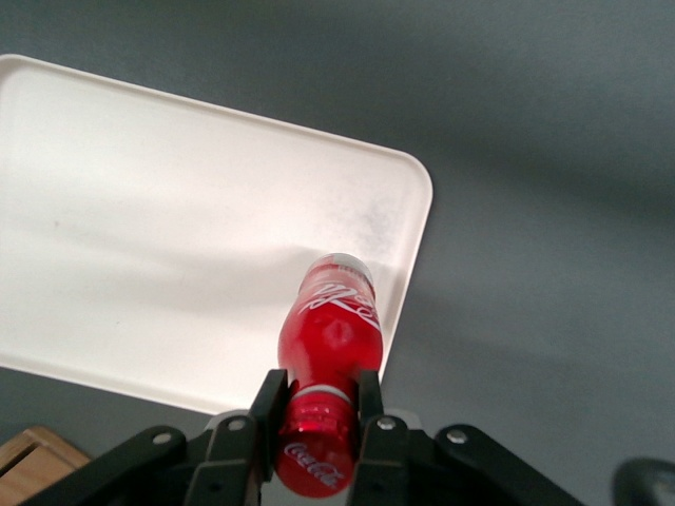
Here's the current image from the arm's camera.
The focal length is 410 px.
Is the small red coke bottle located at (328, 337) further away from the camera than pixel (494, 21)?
No.
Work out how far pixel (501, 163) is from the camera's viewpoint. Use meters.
About 0.344 m.
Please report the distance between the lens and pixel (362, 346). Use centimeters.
It's roughly 17.0 cm from the lens.
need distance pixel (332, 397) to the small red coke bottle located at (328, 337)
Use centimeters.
Estimated: 3.6 cm.
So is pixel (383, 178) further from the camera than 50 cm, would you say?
No.
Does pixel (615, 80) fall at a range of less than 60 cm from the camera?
Yes.
